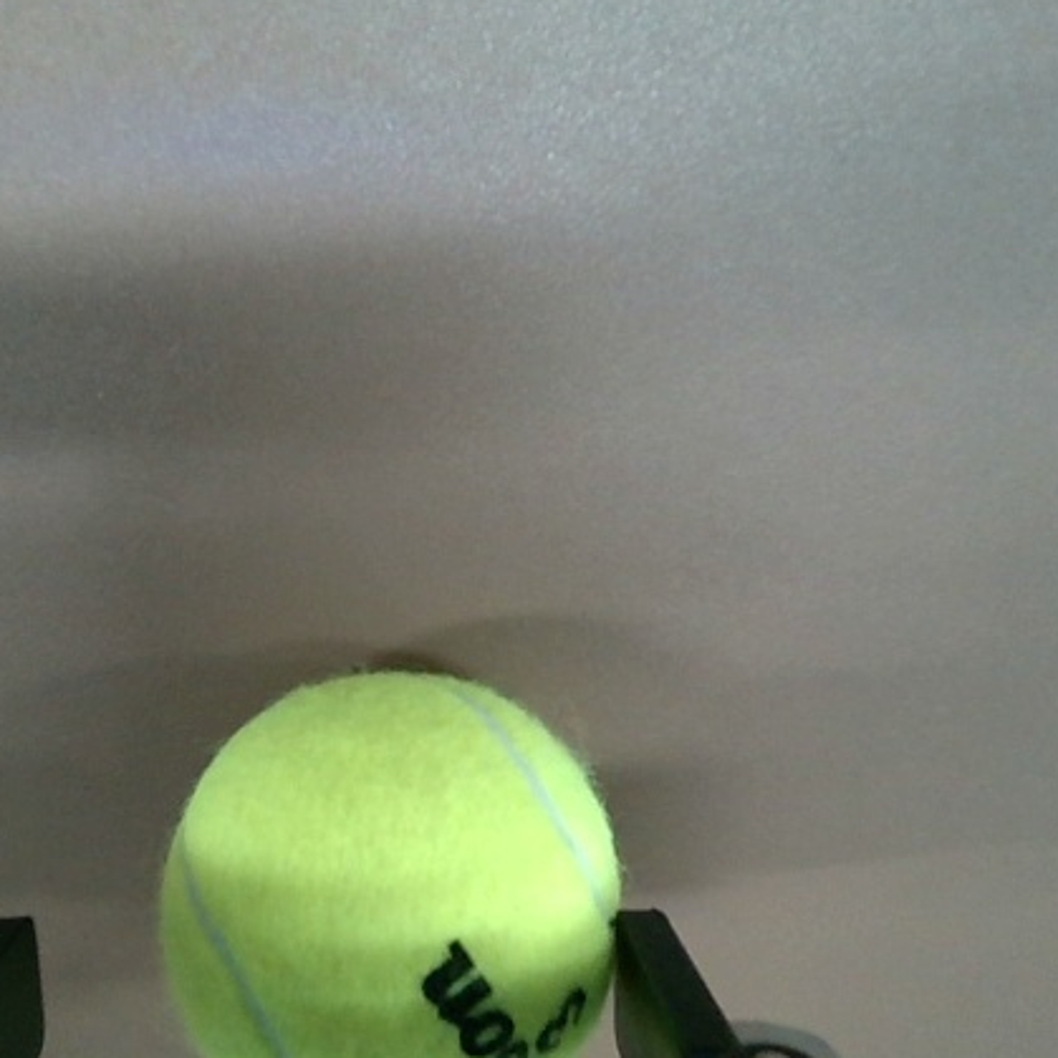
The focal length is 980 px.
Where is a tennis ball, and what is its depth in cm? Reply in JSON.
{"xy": [395, 877], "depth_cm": 12.5}
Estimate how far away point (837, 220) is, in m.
0.138
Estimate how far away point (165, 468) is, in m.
0.152
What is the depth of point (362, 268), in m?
0.140
